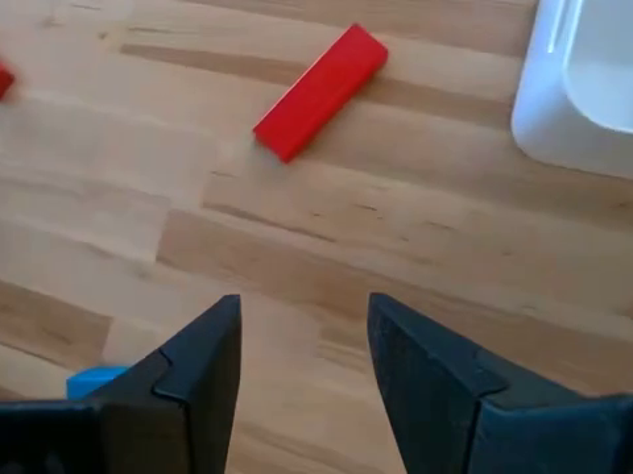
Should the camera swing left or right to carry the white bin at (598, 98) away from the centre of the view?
Left.
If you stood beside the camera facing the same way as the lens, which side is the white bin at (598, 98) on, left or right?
Right.
